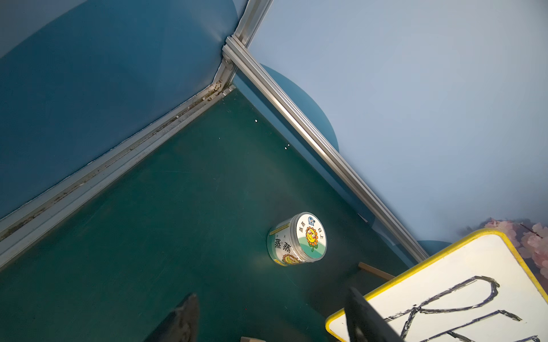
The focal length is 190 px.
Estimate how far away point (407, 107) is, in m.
0.417
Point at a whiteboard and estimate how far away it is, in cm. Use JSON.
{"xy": [472, 295], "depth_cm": 27.9}
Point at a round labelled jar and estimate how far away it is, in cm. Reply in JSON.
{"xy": [297, 239], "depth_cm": 31.9}
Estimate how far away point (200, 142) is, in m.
0.377
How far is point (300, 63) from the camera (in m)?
0.436
